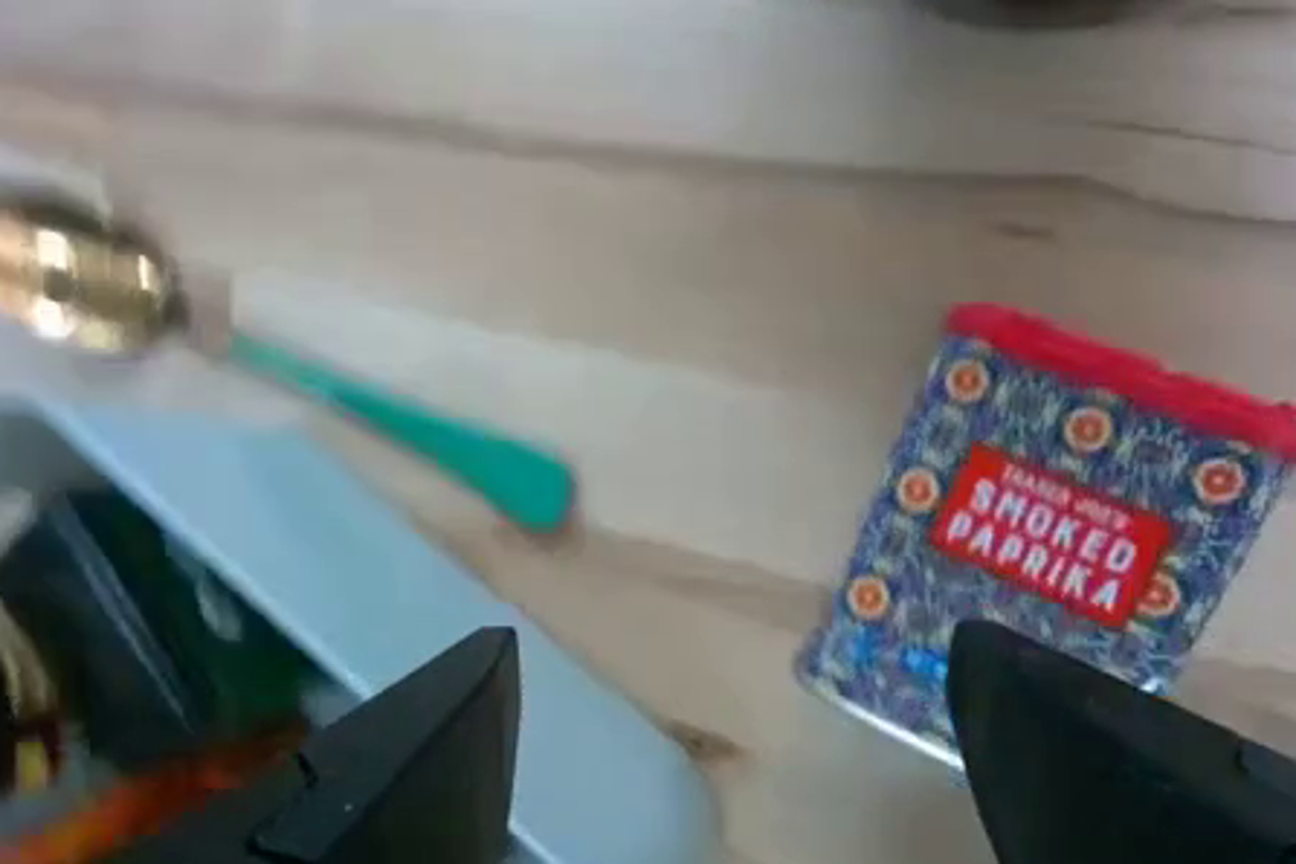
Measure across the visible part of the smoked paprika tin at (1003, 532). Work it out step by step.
True size ≈ 6.0 cm
Opposite edges: (886, 481), (1205, 621)
Apparent size = sqrt((1205 - 886)^2 + (621 - 481)^2) = 348 px
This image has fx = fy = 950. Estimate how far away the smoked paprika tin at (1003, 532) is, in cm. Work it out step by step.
Distance from the camera = focal length * true size / apparent size = 950 * 6.0 / 348 = 16.4 cm
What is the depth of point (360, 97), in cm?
25.5
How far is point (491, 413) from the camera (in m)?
0.252
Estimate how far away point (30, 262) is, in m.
0.264
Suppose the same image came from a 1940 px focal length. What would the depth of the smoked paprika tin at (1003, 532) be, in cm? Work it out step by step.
Distance from the camera = focal length * true size / apparent size = 1940 * 6.0 / 348 = 33.4 cm
